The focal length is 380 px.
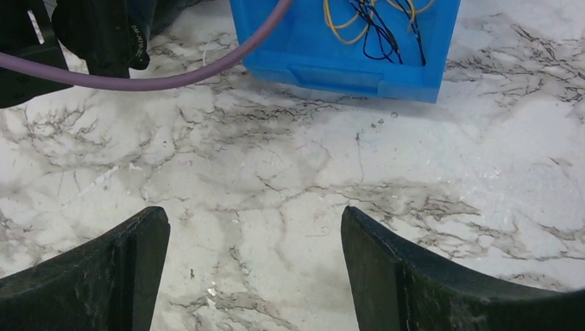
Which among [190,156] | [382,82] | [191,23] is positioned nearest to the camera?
[382,82]

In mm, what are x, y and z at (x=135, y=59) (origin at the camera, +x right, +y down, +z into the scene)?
(-104, -70, 239)

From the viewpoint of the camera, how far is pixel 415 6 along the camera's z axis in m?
0.326

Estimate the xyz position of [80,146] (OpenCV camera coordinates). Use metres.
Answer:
(-0.240, -0.022, 0.406)

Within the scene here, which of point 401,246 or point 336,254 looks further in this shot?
point 336,254

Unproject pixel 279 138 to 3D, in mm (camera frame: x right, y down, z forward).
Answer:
(-13, -25, 346)

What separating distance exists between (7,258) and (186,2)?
0.357 m

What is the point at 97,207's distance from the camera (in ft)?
1.263

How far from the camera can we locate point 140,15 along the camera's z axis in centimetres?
22.8

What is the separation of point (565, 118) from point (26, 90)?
369mm

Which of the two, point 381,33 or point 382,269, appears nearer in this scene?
point 382,269

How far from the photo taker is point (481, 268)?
28.6 cm

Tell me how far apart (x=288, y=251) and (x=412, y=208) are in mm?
109

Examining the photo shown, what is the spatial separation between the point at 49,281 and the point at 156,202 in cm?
30.8

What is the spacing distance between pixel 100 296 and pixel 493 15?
0.350 m

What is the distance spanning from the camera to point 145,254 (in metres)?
0.118

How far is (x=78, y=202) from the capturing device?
39.2 cm

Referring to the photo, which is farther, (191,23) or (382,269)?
(191,23)

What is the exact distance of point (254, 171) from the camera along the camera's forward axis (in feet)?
1.136

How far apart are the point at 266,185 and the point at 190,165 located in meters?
0.083

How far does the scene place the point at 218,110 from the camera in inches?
14.49

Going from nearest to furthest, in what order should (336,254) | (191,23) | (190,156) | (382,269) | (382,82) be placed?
(382,269) → (382,82) → (336,254) → (190,156) → (191,23)

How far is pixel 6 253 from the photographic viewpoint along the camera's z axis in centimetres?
40.6
